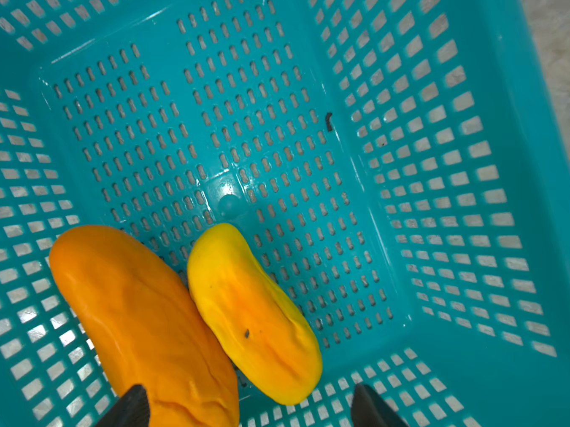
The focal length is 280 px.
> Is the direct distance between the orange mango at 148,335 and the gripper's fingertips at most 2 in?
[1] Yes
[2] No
2
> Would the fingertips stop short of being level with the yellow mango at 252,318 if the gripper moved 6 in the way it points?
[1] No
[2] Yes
1
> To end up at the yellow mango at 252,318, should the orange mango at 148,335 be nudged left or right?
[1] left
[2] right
2
